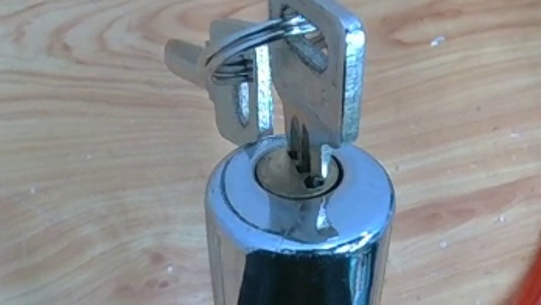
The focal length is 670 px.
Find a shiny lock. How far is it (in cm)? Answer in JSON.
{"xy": [300, 190], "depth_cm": 9.8}
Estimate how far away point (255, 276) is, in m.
0.096
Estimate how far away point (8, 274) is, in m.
0.261
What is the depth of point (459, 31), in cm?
34.7
